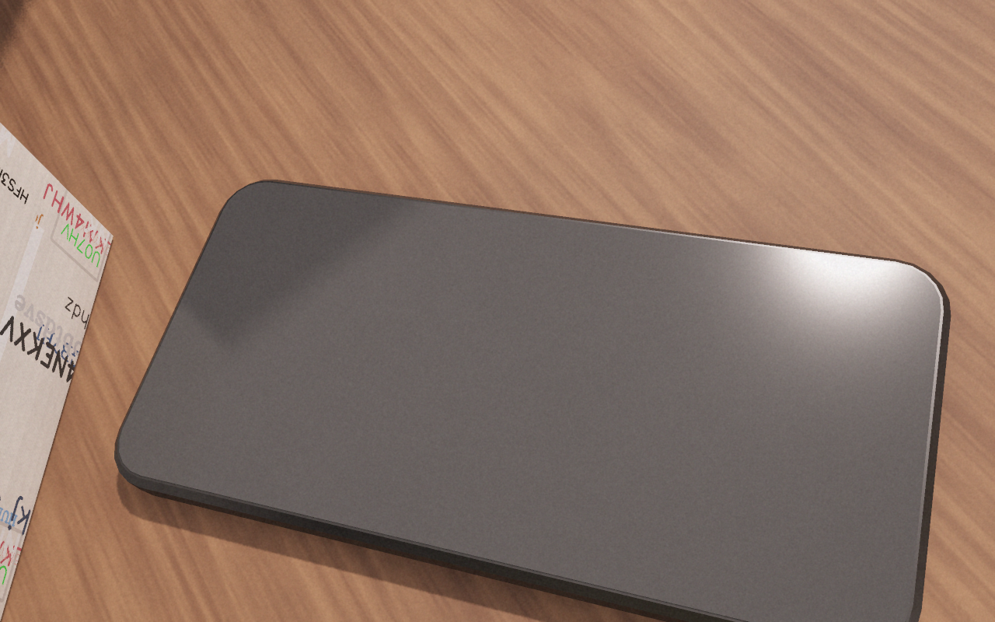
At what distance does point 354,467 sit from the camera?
7.56 inches

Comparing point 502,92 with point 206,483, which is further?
point 502,92

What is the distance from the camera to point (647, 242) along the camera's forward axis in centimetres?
20.2

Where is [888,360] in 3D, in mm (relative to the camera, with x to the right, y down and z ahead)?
(70, 9, 181)

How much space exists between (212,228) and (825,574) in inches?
5.78

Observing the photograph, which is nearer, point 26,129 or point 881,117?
point 881,117

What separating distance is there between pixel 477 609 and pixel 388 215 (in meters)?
0.085

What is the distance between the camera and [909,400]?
0.580 feet

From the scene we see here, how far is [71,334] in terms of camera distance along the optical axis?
225mm

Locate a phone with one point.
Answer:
(557,403)

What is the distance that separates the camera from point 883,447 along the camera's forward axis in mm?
174

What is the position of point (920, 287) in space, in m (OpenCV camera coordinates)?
(0.078, -0.004, 0.186)

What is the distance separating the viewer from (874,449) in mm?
174

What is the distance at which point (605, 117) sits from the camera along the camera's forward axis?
23.0 cm

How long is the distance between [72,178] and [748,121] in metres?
0.166

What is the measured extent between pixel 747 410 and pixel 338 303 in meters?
0.085

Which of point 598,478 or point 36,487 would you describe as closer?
point 598,478

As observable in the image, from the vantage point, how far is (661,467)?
0.180 m
